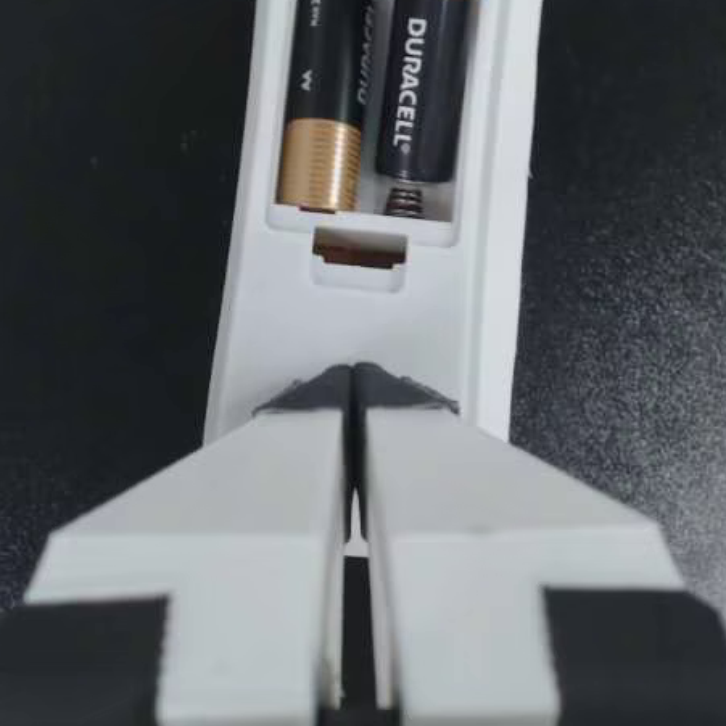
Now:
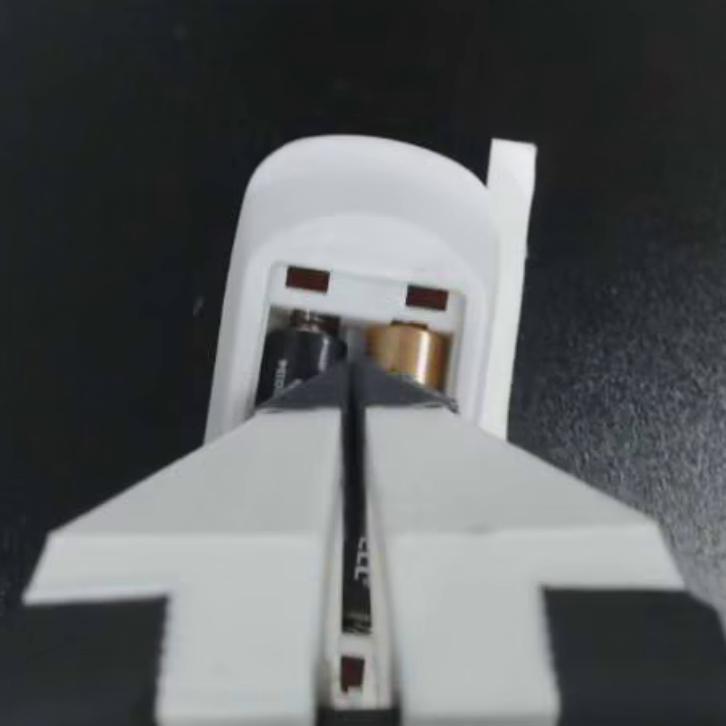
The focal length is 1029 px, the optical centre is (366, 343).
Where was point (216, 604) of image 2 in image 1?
on the gripper
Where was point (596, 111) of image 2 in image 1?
out of view
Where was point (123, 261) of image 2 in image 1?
out of view
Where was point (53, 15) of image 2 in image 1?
out of view
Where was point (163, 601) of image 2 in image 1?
on the gripper
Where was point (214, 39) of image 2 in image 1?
out of view
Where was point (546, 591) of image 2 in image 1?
on the gripper
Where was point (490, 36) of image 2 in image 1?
out of view
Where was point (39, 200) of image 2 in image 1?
out of view
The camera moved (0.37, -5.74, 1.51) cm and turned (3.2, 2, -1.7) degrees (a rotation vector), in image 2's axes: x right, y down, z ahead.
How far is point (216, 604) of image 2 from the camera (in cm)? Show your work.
Match in image 1: it moves with the camera, so can't triangulate
Depth by eye ≈ 6.1 cm
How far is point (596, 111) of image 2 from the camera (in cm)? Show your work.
Match in image 1: out of view, so can't triangulate
Depth by eye ≈ 19.6 cm
